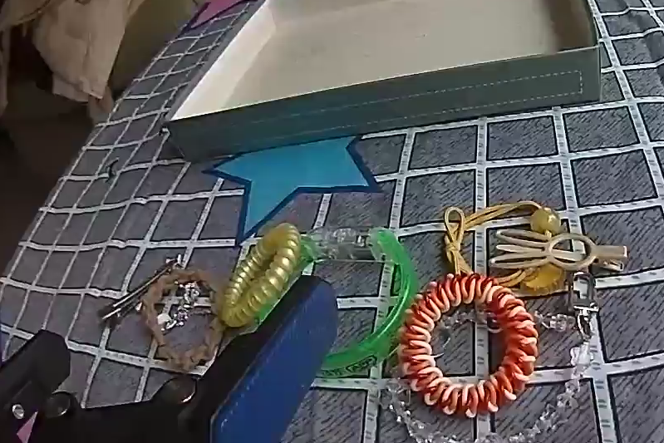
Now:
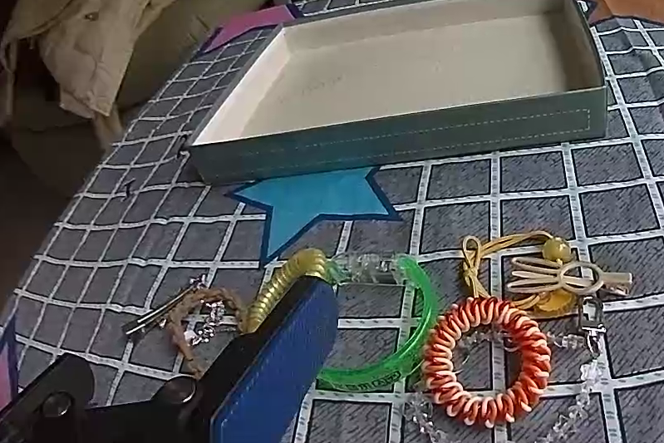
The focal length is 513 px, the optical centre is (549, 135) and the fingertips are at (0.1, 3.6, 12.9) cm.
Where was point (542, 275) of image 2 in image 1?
[529, 249]
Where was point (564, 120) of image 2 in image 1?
[555, 83]
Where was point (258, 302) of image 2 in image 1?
[233, 283]
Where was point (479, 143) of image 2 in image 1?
[466, 109]
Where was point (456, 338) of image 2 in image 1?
[436, 319]
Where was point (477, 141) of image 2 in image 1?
[463, 107]
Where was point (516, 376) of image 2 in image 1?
[500, 360]
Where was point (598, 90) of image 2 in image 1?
[591, 50]
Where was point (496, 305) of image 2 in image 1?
[478, 282]
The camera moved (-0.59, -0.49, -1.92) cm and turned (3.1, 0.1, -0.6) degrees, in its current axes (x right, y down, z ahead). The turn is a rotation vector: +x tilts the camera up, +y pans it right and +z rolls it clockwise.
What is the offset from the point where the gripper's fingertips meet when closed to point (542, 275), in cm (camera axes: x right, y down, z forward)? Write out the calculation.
In image 1: (529, 249)
Lens distortion: small
Corrected for the turn = (529, 249) rotated by (-3.1, -0.1, 0.6) degrees = (526, 278)
Disparity in x = 526 − 542 = -16 px
Pixels from centre = 526 − 549 = -23 px
Depth = (focal length × move right − pixels from centre × move ahead) / disparity = (513 × (-0.59) − (-23) × (-1.92)) / (-16) = (-302.67 − 44.16) / (-16) = -346.83 / (-16) = 21.7 cm
Right of the camera ≈ -0.3 cm
Down from the camera ≈ 6.1 cm
Offset = (right, down, depth) − fingertips = (-0.3, 6.1, 21.7) − (0.1, 3.6, 12.9) = (-0.4, 2.5, 8.8) cm
Between the fingers? no
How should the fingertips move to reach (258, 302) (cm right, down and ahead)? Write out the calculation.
In image 1: (233, 283)
Lens distortion: too large to triangulate
Depth by eye ≈ 22.2 cm
Right of the camera ≈ -14.9 cm
Down from the camera ≈ 8.6 cm
Offset = (right, down, depth) − fingertips = (-14.9, 8.6, 22.2) − (0.1, 3.6, 12.9) = (-15.0, 5.0, 9.3) cm
Between the fingers? no
